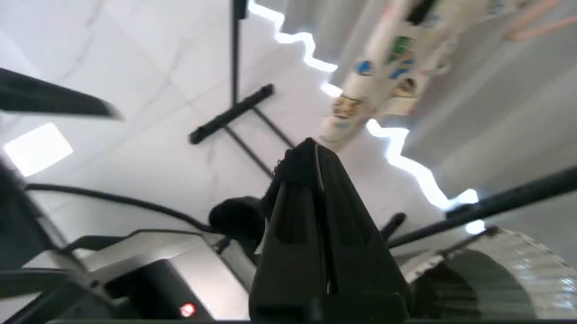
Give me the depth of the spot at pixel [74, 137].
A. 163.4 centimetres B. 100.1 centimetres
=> B
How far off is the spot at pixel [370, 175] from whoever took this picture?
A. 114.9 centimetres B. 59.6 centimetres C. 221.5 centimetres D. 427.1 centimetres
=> A
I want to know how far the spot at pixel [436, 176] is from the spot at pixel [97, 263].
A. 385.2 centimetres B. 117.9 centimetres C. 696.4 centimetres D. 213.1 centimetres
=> B
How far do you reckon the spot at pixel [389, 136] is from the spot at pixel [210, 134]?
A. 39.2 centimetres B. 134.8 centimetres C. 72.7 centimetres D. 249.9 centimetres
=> C
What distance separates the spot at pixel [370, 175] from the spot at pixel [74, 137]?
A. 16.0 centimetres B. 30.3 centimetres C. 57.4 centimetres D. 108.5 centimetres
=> D
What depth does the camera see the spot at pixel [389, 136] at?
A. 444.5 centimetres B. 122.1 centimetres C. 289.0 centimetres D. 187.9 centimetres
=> B
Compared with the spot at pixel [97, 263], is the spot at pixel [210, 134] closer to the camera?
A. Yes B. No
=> B
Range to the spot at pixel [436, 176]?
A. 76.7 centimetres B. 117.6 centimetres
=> B
